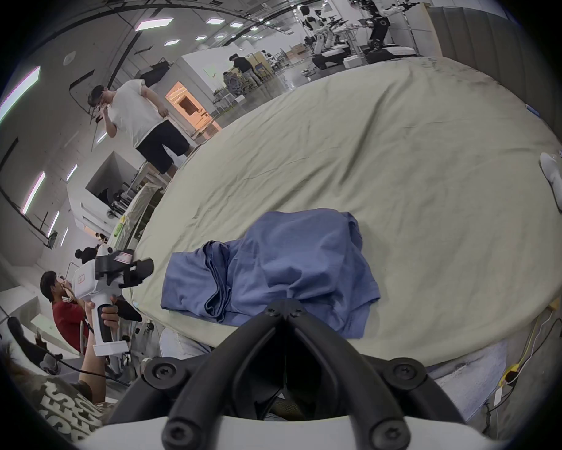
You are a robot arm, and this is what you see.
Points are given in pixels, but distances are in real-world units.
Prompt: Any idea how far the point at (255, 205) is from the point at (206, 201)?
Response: 23.4 centimeters

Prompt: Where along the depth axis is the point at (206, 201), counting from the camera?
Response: 50.8 centimeters

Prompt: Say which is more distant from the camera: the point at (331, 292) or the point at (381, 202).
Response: The point at (381, 202)

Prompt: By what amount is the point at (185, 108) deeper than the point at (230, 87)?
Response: 93.1 centimeters

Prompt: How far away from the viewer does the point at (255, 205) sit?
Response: 36.1 centimeters

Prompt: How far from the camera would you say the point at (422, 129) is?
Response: 23.9 centimeters

